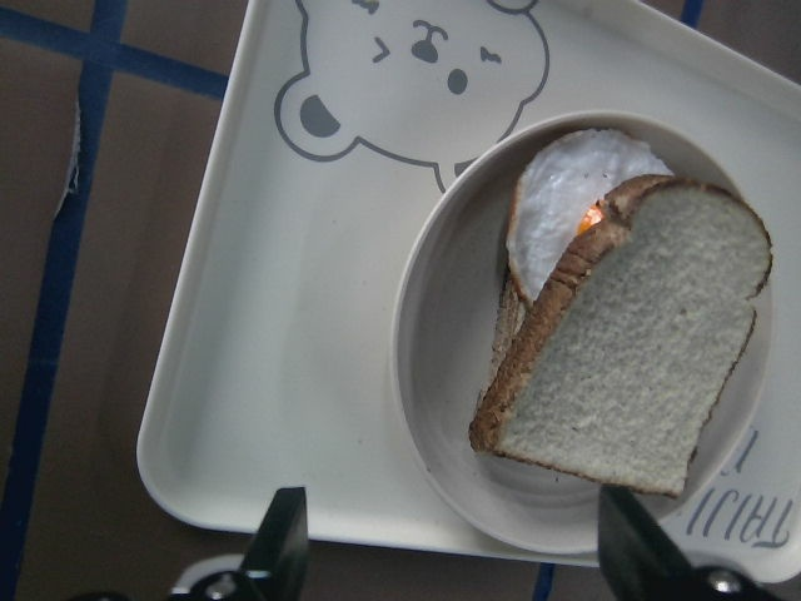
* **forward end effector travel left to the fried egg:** 96 mm
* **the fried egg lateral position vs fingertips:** right: 57 mm
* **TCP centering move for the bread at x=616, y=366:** right: 77 mm, up: 21 mm
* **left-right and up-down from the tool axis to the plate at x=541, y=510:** right: 55 mm, down: 59 mm
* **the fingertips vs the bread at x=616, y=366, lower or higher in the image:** lower
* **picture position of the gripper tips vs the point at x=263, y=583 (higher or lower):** higher
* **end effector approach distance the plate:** 121 mm
